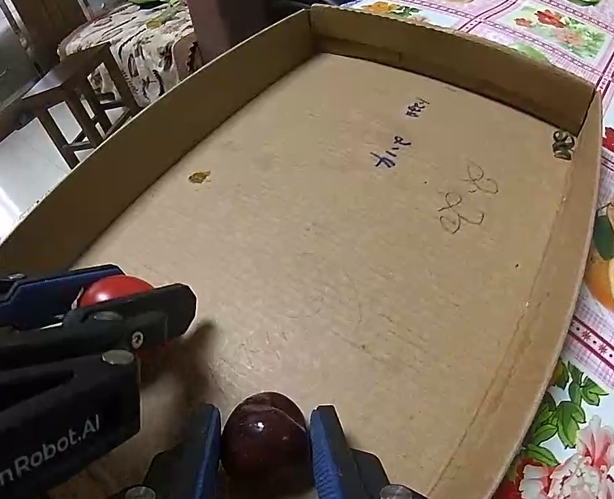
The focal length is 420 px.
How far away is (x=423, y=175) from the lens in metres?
0.20

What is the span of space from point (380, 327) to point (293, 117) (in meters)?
0.14

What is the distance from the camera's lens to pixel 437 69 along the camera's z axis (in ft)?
0.82

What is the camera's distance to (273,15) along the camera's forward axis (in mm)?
1266

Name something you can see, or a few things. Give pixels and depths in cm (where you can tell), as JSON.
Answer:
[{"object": "tomato", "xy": [113, 291]}, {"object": "dark purple plum", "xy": [266, 444], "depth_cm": 10.7}]

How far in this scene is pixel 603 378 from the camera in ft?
0.42

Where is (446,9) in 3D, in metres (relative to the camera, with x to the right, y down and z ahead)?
(0.135, -0.230, 0.335)

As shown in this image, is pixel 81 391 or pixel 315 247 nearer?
pixel 81 391

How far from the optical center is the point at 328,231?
0.18m

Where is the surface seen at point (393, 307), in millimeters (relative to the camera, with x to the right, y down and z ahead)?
(32, 21, 153)

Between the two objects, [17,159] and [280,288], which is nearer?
[280,288]

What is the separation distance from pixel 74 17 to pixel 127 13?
80.1cm

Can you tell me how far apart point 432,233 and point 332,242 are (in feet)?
0.14

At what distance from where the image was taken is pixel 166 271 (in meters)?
0.18

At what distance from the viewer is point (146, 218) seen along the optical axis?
0.661 ft

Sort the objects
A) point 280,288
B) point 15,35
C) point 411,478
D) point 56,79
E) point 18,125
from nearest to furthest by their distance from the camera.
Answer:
point 411,478 < point 280,288 < point 56,79 < point 15,35 < point 18,125

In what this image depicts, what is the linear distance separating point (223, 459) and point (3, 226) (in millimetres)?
2121

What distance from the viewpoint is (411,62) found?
258 mm
